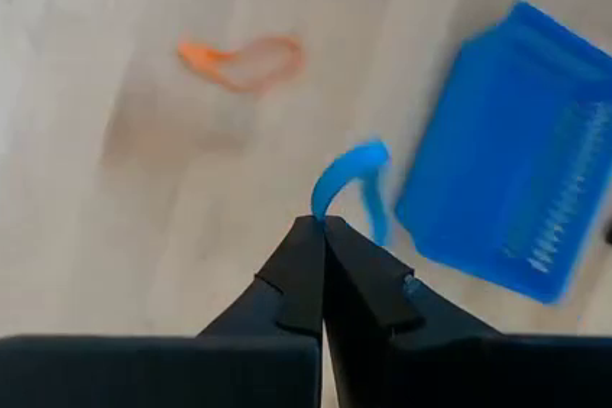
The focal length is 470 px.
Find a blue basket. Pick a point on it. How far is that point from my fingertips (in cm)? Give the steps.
Where the fingertips would meet: at (323, 245), depth ≈ 11.0 cm
Blue basket: at (541, 99), depth ≈ 33.4 cm
Forward = object depth - fingertip depth = 33.4 - 11.0 = 22.4 cm
Right of the fingertips ≈ 17.7 cm
Down from the fingertips ≈ -6.5 cm
Distance = √(forward² + right² + down²) = √(22.4² + 17.7² + (-6.5)²) = 29.3 cm
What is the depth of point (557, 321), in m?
0.368
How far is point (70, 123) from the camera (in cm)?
25.4
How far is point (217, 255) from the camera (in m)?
0.286
